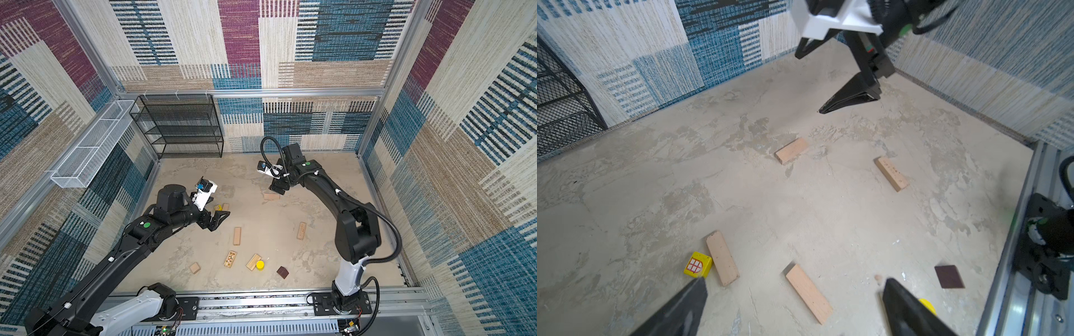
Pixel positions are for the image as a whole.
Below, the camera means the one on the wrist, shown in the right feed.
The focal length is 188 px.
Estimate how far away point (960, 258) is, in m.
0.331
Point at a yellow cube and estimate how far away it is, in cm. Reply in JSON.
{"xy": [698, 264], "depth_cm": 28.0}
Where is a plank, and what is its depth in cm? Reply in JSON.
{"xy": [722, 258], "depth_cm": 29.1}
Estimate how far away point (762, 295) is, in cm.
28.1
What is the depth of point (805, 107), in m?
0.514
